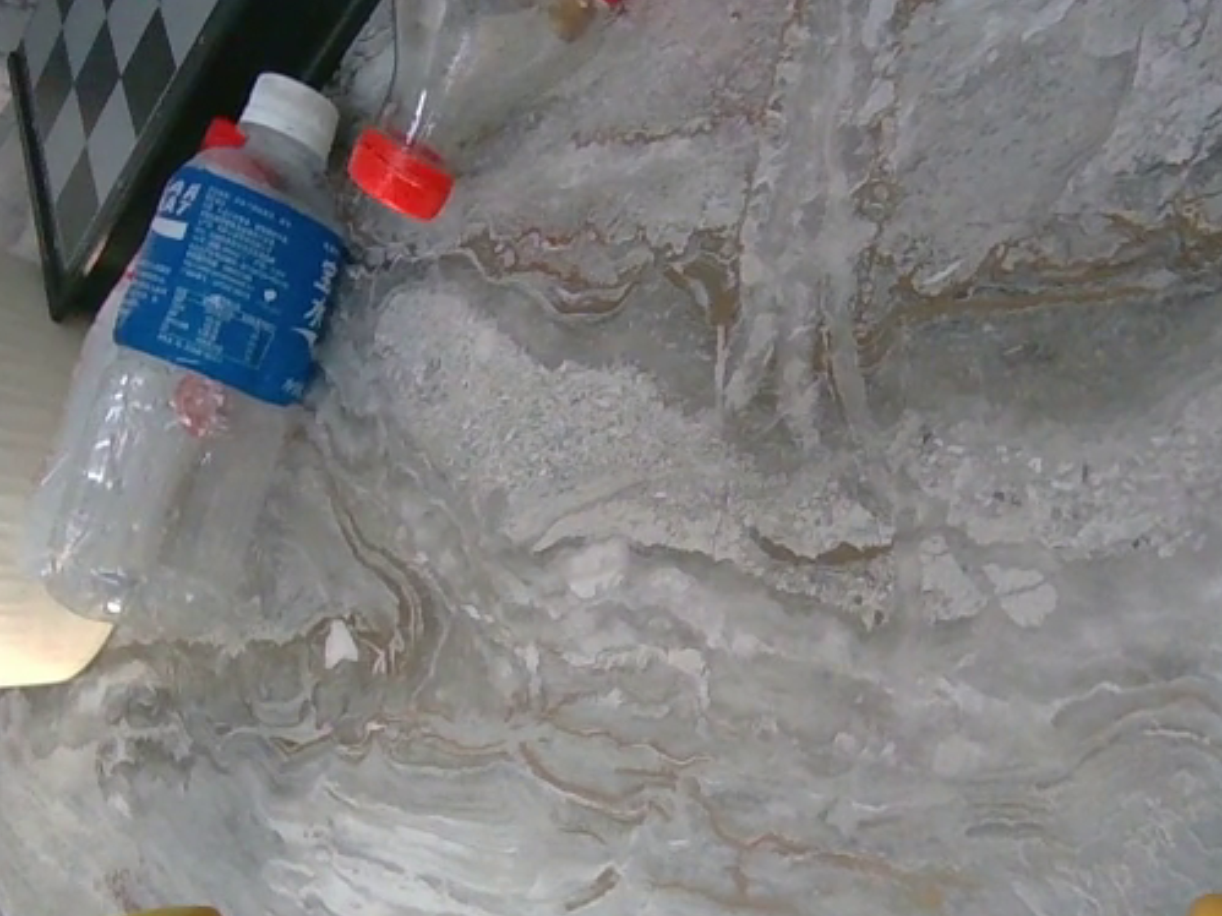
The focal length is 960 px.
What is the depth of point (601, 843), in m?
0.273
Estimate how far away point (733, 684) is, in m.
0.248
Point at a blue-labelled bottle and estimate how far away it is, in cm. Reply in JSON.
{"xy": [197, 366], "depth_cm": 33.6}
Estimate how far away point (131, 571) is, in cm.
35.6
